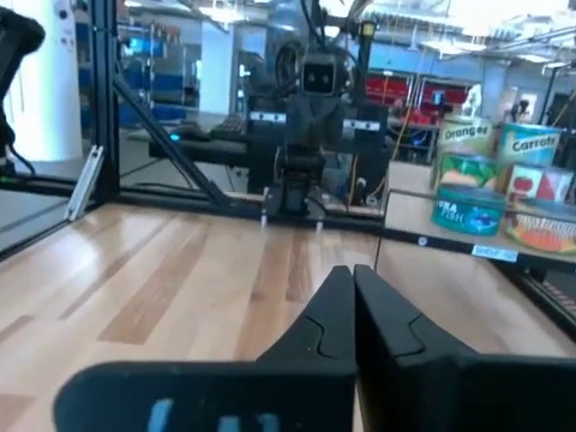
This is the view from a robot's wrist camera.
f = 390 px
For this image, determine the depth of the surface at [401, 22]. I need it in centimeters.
331.0 centimeters.
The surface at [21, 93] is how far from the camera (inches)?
135.2 inches.
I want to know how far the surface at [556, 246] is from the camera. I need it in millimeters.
319 millimeters.
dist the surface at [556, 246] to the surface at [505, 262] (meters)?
0.047 meters.
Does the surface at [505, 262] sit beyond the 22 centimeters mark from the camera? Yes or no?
Yes.
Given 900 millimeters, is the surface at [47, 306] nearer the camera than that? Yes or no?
Yes.
